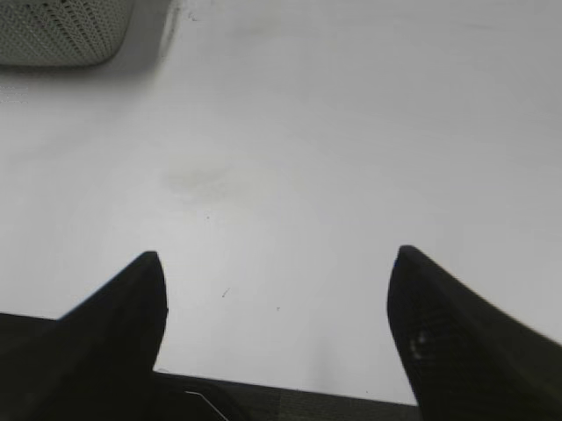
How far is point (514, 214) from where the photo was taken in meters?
0.32

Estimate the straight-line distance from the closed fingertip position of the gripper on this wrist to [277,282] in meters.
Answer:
0.19

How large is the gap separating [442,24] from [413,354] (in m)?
0.35

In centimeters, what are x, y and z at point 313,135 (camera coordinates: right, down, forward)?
(2.4, -4.8, 34.7)

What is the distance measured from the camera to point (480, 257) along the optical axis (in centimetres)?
31.0

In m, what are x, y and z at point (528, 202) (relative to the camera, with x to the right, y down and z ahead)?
(0.183, 0.006, 0.324)

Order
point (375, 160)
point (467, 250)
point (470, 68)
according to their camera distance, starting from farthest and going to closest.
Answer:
1. point (470, 68)
2. point (375, 160)
3. point (467, 250)

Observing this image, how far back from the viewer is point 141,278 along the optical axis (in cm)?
10.1

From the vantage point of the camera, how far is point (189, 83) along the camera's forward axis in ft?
1.20

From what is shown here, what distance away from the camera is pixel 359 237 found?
31.6 cm

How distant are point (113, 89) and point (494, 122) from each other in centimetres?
31.5

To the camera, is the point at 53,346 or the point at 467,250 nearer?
the point at 53,346

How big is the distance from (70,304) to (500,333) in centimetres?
29.5

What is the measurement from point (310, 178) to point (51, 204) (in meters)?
0.20

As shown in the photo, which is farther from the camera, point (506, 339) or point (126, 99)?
point (126, 99)

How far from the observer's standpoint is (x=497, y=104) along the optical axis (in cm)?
35.5

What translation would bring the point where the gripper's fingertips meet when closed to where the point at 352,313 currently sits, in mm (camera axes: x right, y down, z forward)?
(49, 56, 175)

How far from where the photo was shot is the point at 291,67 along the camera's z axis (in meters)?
0.37

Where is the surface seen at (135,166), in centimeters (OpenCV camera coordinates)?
(-11.6, -2.2, 34.0)

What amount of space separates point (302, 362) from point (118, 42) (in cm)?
29.3

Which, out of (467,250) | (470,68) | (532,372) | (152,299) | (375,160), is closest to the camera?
(532,372)

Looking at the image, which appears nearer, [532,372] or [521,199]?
[532,372]

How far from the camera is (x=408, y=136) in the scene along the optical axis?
1.135 feet

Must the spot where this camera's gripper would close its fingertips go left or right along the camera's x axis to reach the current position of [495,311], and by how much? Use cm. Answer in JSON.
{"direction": "right", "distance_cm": 4.4}

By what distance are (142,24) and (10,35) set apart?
114 mm

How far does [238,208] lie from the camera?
0.33 m

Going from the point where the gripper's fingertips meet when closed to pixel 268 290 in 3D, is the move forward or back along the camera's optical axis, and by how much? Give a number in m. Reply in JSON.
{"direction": "forward", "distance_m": 0.182}
